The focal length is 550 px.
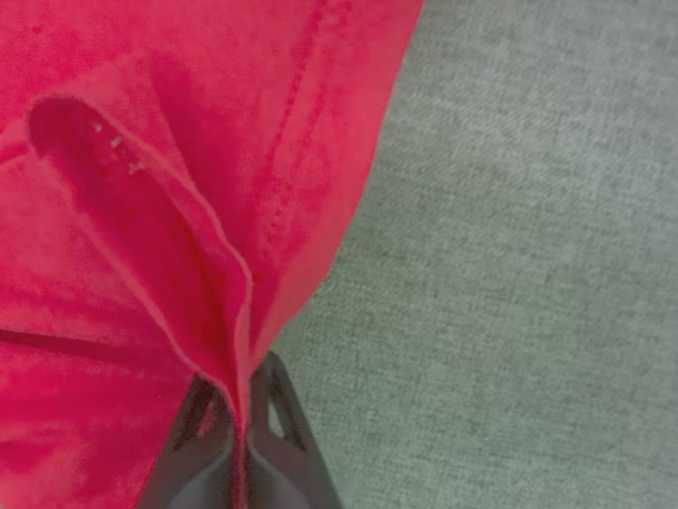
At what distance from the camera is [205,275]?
108 mm

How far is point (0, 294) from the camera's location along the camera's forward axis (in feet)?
0.367

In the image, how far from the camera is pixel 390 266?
122 millimetres

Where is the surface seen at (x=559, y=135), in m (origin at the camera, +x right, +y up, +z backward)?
(0.043, 0.024, -0.123)

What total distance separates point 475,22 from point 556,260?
2.00 inches

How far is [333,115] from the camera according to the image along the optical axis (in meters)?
0.115

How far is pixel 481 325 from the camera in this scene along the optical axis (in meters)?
0.125

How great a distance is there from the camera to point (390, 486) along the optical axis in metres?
0.127

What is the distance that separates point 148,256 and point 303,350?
0.040 meters

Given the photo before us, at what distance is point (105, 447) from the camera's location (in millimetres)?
114

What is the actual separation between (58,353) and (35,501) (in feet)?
0.120

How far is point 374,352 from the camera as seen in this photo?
0.405 ft

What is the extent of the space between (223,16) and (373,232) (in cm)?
5.4

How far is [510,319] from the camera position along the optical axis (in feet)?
0.410

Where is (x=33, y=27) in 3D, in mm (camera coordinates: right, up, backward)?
(-64, 48, -111)

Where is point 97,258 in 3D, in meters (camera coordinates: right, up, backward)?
(-0.052, 0.000, -0.112)

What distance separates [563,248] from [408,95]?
1.79 inches

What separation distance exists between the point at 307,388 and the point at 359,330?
0.018 meters
